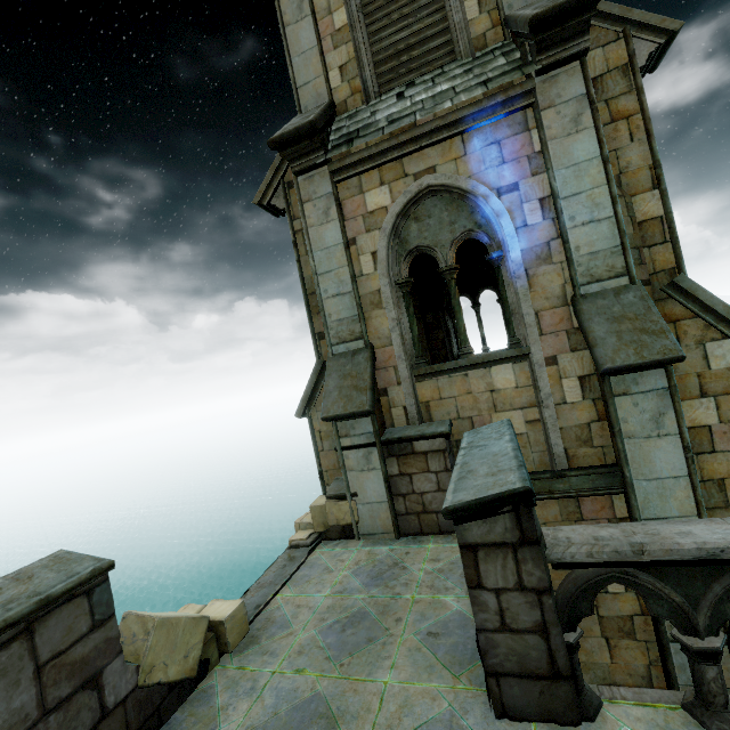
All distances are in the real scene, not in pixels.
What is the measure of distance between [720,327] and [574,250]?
2.52 meters

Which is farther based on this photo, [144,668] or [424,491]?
[424,491]

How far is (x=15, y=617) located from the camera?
251 cm

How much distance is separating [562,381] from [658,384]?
1.16 meters

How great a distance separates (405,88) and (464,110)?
72.5 inches

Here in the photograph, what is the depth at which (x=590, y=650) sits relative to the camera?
18.6 ft

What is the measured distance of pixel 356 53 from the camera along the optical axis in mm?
7156

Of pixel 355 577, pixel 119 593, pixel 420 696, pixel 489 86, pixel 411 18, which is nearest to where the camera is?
pixel 420 696

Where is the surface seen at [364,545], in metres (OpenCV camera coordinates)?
(-0.01, 2.98, 6.01)

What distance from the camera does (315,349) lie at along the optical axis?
7836 millimetres

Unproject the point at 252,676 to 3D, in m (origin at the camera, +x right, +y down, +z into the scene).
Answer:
(-1.13, 3.14, 3.68)

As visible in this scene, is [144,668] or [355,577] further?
[355,577]

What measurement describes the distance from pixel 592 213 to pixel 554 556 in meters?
4.96

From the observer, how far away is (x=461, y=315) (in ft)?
20.3

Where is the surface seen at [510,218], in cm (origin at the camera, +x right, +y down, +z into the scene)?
(230, -232, 578)

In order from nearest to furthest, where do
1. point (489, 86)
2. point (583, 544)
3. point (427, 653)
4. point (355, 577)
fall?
point (583, 544)
point (427, 653)
point (355, 577)
point (489, 86)

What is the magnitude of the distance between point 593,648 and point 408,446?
13.7 ft

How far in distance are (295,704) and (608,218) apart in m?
6.96

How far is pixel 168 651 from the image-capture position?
3.46m

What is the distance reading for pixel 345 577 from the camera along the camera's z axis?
5164 mm

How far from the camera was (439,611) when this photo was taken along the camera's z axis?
407cm

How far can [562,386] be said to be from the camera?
18.5 feet

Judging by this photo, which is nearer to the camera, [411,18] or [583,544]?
[583,544]
